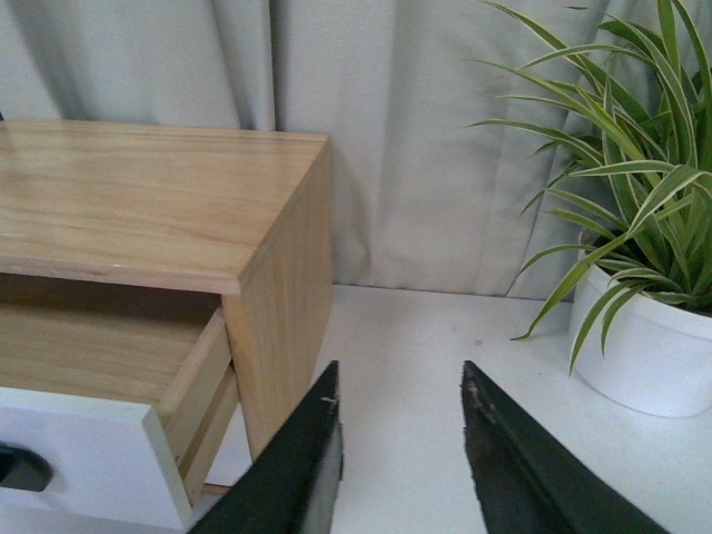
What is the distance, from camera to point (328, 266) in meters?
0.493

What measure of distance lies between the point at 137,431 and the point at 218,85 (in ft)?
1.175

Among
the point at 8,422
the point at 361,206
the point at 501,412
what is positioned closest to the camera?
the point at 501,412

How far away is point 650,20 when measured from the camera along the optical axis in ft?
1.210

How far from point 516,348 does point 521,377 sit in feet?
0.143

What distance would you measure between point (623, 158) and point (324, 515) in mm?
378

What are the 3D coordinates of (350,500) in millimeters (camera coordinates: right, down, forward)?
(-4, 177, 342)

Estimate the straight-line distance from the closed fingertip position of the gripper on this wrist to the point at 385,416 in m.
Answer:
0.331

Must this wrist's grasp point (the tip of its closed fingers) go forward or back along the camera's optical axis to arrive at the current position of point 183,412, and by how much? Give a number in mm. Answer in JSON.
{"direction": "forward", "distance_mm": 96}

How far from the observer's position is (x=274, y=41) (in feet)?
1.337

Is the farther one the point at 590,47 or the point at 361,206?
the point at 361,206

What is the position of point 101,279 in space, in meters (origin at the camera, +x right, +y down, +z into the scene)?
(-0.134, 0.004, 0.232)

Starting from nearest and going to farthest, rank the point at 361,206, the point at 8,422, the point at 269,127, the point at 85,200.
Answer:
the point at 8,422 → the point at 85,200 → the point at 269,127 → the point at 361,206

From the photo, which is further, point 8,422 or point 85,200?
point 85,200

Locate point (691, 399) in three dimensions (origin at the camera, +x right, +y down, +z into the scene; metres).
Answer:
(0.307, 0.117, 0.402)

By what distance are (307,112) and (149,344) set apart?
10.67 inches

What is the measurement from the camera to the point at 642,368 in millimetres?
393

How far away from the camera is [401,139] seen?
45.6 cm

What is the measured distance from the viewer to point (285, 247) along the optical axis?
30.2cm

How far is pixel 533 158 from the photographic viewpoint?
1.483ft

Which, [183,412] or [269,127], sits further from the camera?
[269,127]

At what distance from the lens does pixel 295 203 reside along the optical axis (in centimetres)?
32.3

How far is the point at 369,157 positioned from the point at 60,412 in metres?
0.367

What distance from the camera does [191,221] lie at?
27.1 centimetres

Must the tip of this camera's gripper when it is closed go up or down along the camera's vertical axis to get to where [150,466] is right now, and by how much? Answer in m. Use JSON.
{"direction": "down", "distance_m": 0.056}

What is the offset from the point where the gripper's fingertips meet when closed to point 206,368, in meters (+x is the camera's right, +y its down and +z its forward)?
(-0.083, 0.026, 0.120)

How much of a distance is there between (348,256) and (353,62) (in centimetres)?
22.4
